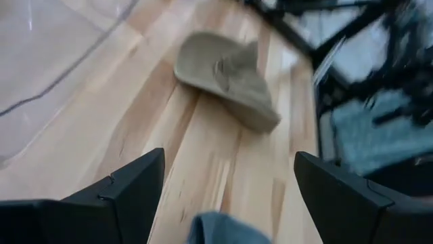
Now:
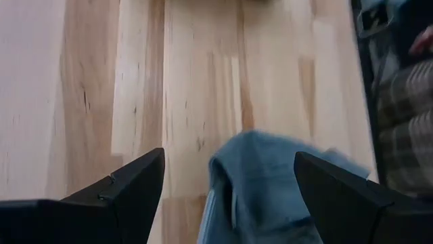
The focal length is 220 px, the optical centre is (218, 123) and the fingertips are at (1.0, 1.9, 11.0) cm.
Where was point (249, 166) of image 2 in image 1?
[217, 242]
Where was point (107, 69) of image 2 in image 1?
[144, 136]
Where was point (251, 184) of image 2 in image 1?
out of view
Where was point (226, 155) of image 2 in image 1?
[206, 219]
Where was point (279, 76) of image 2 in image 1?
[256, 187]
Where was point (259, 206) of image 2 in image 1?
out of view
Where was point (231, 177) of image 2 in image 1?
[205, 237]
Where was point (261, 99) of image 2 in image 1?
[239, 198]
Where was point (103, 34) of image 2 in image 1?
[150, 116]
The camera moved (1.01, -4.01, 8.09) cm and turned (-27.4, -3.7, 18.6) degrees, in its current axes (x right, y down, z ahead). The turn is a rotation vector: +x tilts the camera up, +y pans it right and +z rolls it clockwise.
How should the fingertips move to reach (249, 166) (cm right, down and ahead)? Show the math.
Same point in image 1: (217, 242)
Lens distortion: small
With the camera's turn undone = (217, 242) rotated by (27.4, 3.7, -18.6) degrees = (248, 122)
Parallax in y = 122 - 166 = -44 px
Pixels from centre = 122 - 123 = -1 px
Depth = (focal length * move down - pixels from centre * move ahead) / parallax = (220 * (-4.01) - (-1) * 8.09) / (-44) = (-882.2 - (-8.09)) / (-44) = -874.11 / (-44) = 19.9 cm
Right of the camera = (x - centre x) * depth / focal length = (249 - 218) * 19.9 / 220 = 2.8 cm
Down from the camera = (y - centre y) * depth / focal length = (166 - 123) * 19.9 / 220 = 3.9 cm
Offset = (right, down, depth) - fingertips = (2.8, 3.9, 19.9) - (1.0, 1.9, 11.0) = (1.8, 2.0, 8.9) cm
Would closing now pinch that exact spot? no
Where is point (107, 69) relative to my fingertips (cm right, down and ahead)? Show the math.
Same point in image 1: (144, 136)
Lens distortion: small
With the camera's turn undone = (144, 136) rotated by (27.4, 3.7, -18.6) degrees = (146, 51)
Parallax in x = 146 - 107 = 39 px
Pixels from centre = 146 - 218 = -72 px
Depth = (focal length * move right - pixels from centre * move ahead) / parallax = (220 * 1.01 - (-72) * 8.09) / 39 = (222.2 - (-582.48)) / 39 = 804.68 / 39 = 20.6 cm
Right of the camera = (x - centre x) * depth / focal length = (107 - 218) * 20.6 / 220 = -10.4 cm
Down from the camera = (y - centre y) * depth / focal length = (69 - 123) * 20.6 / 220 = -5.1 cm
Offset = (right, down, depth) - fingertips = (-10.4, -5.1, 20.6) - (1.0, 1.9, 11.0) = (-11.4, -7.0, 9.6) cm
Would closing now pinch that exact spot? no
